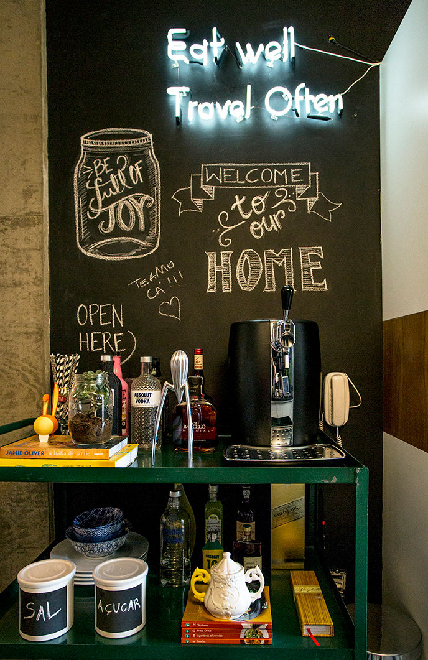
Estimate the physical length of the drip tray from the picture. In feet, please. Just the number. -> 1.0
Give me the range from the camera to the black beer dispenser. In feet, please. Just the number. -> 5.4
how far away is the drip tray from the camera in this shot
In feet, please. Just the number. -> 5.2
